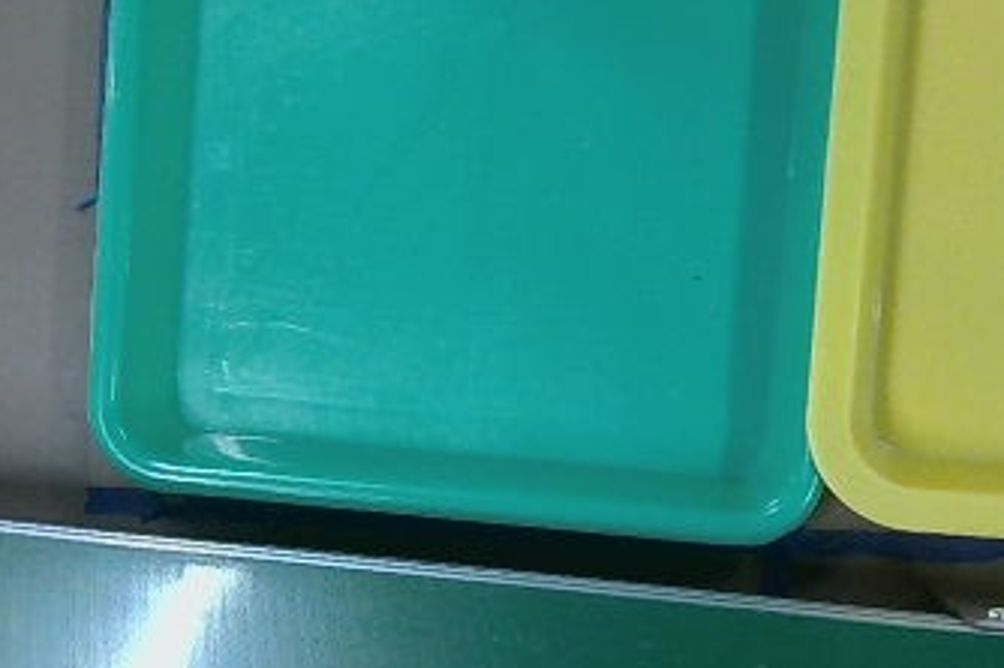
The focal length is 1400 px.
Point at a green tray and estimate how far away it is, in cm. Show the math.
Pixel: (470, 82)
Endpoints: (105, 122), (822, 160)
Span in pixels = √((822 - 105)² + (160 - 122)²) = 718 px
True span ≈ 24.2 cm
Depth = focal length × true span / span in pixels = 1400 × 24.2 / 718 = 47.2 cm
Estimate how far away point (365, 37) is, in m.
0.484
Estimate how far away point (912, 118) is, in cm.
47.4
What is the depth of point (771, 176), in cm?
47.9
